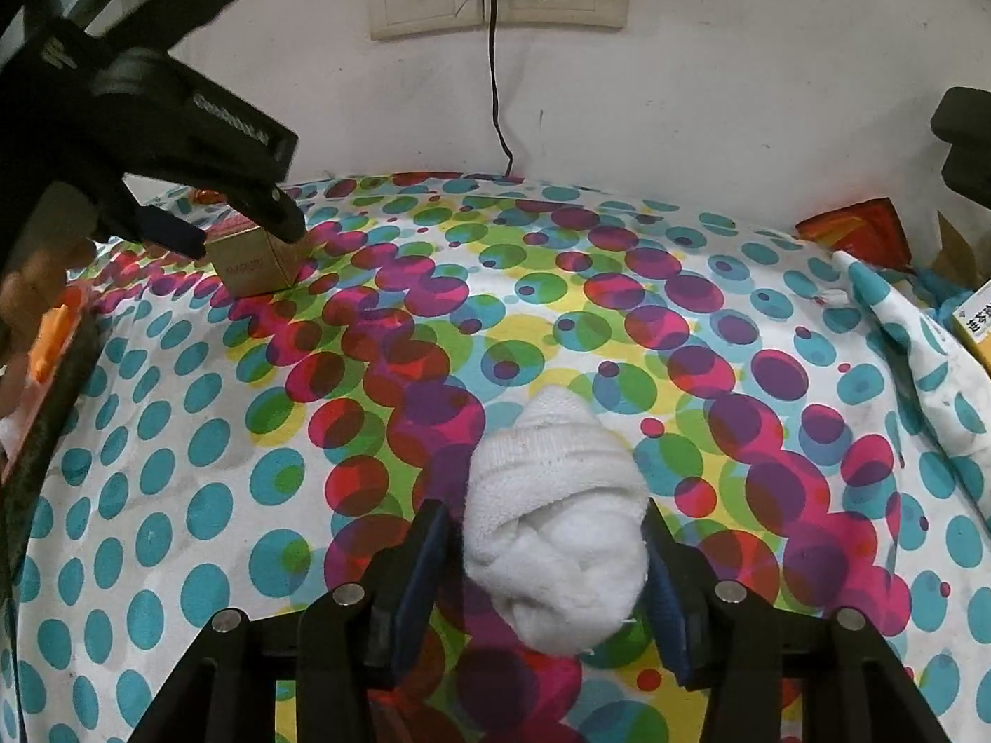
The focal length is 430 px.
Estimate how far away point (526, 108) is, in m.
0.24
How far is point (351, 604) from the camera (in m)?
0.07
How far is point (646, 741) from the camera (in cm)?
8.5
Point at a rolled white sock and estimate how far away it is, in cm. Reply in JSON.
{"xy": [554, 525], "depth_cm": 9.2}
